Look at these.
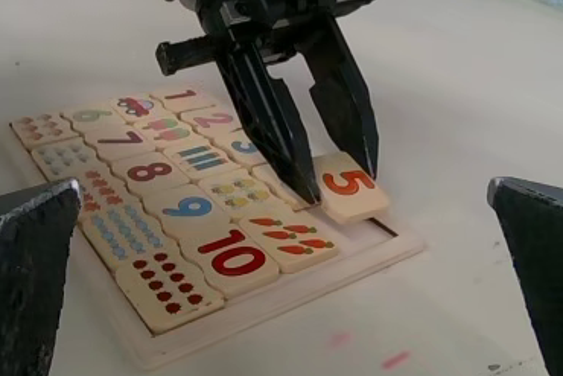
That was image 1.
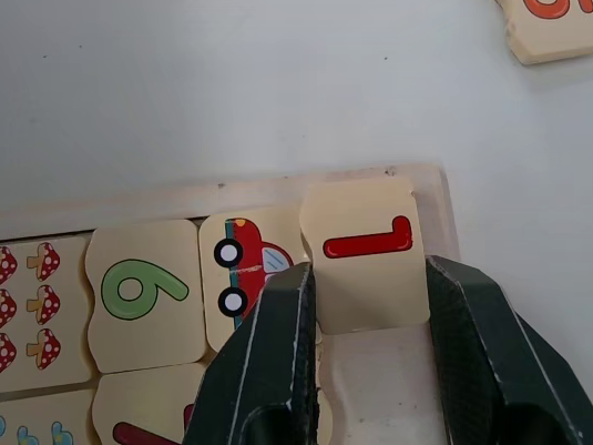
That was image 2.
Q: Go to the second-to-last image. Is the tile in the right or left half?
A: left
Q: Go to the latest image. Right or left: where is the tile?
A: left
